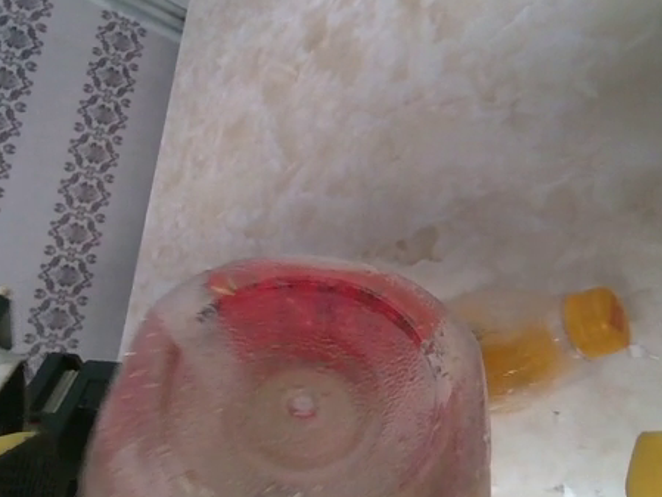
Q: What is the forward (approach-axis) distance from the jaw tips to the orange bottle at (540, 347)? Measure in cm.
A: 18 cm.
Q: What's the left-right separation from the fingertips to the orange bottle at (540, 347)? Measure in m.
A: Right: 0.10 m.
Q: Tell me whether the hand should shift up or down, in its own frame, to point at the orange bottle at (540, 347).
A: Down.
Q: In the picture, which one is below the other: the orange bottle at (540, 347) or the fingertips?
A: The fingertips.
